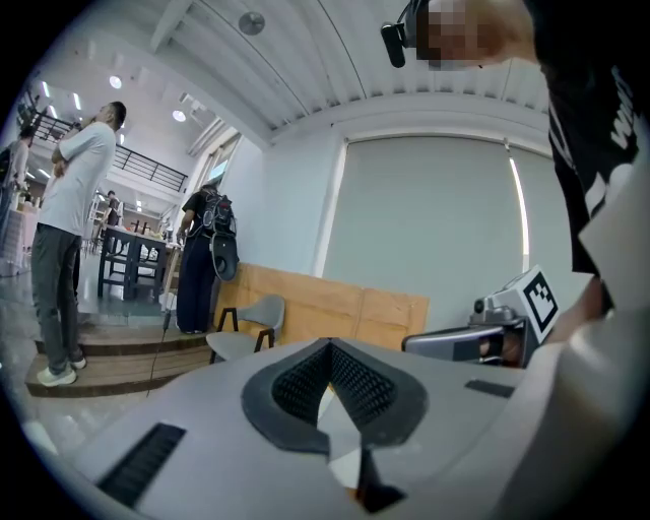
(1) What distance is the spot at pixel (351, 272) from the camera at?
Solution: 49.5 inches.
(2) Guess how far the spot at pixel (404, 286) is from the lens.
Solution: 42.2 inches.
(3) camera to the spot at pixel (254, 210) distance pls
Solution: 67.0 inches.
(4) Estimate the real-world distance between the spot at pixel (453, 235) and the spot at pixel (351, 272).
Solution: 34.1 inches.
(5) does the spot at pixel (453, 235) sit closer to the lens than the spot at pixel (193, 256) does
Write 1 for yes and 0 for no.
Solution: 1
